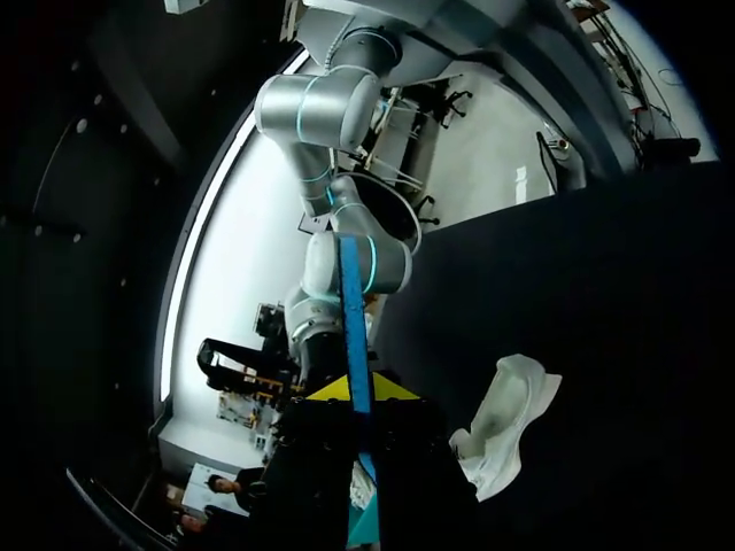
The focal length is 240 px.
The insole at (354, 327) sits 0.3 feet from the camera.
The insole at (354, 327) and pixel (432, 200) are 8.7 feet apart.
In camera coordinates, pixel (432, 200) has a depth of 8.1 feet.
The camera is separated from pixel (211, 114) by 7.1 feet.
By my estimate, pixel (299, 251) is 9.9 feet from the camera.
The camera is separated from pixel (231, 442) by 8.5 feet.
In this image, the depth of pixel (278, 113) is roughly 0.9 feet.
Going straight from pixel (211, 114) to pixel (454, 175) covers 10.4 feet.
